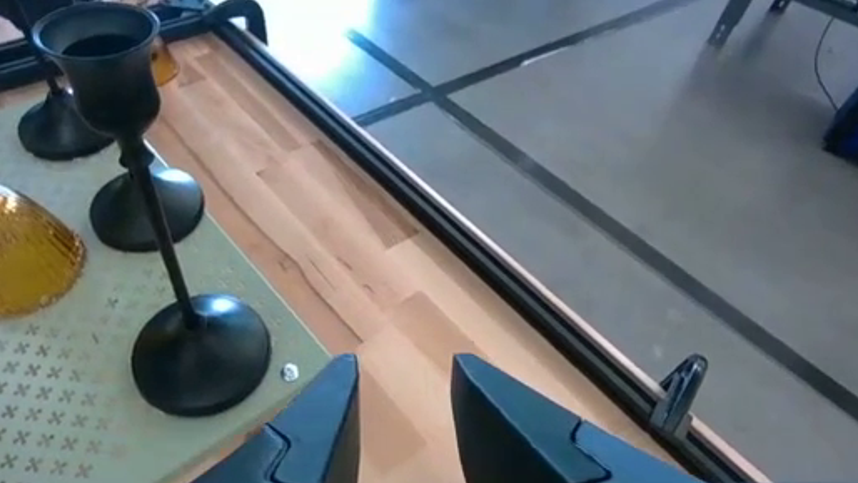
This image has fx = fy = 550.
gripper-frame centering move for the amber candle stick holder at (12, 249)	Left 19 centimeters, down 2 centimeters
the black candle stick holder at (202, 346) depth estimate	25 centimeters
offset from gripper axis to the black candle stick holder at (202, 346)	Left 9 centimeters, down 6 centimeters
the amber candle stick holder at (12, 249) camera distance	28 centimeters
